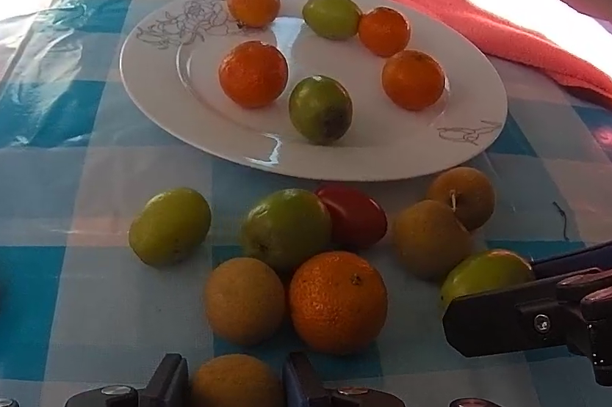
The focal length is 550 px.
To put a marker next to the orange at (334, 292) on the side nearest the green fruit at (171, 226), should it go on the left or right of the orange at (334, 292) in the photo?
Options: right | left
left
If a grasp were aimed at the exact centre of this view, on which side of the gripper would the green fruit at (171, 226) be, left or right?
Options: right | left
left
